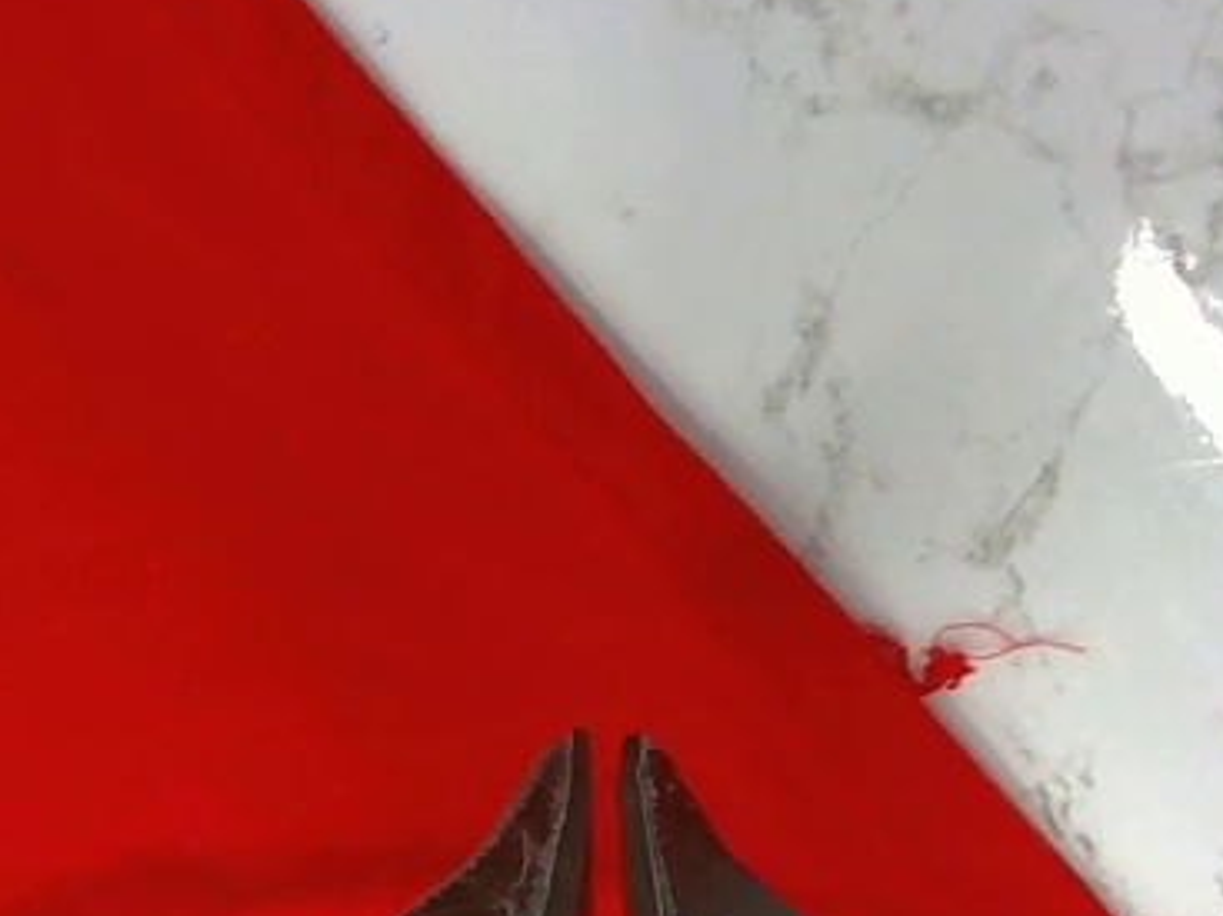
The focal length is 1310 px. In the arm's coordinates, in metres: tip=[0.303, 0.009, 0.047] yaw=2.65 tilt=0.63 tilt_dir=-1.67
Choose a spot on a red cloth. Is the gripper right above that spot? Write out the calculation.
Red cloth: pixel (111, 521)
Going straight down, the gripper lands at: (672, 675)
Offset right in the picture ≈ -0.087 m
Offset up in the picture ≈ 0.018 m
Picture right, in the arm's axes = (cos(yaw), sin(yaw)) = (cos(2.65), sin(2.65)) = (-0.882, 0.472)
Picture up, in the arm's axes = (-sin(yaw), cos(yaw)) = (-0.472, -0.882)
Move = offset right × picture right + offset up × picture up = -0.087 × (-0.882, 0.472) + 0.018 × (-0.472, -0.882) = (0.068, -0.057) m
Target = tip + move = (0.303, 0.009) + (0.068, -0.057) = (0.371, -0.048) m
Length of the move = √(0.068² + (-0.057)²) = 0.089 m
Lined up (within 0.02 m)? 0.089 ≥ 0.02, so no
